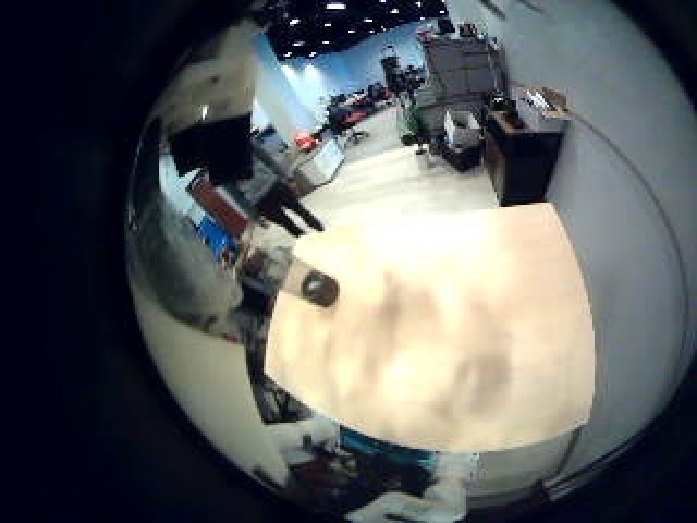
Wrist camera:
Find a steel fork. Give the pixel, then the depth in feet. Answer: Not in the image.
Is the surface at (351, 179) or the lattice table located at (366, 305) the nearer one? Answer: Not in this picture.
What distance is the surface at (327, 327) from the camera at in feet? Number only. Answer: 1.5
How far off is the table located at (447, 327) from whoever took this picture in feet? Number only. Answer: 1.3
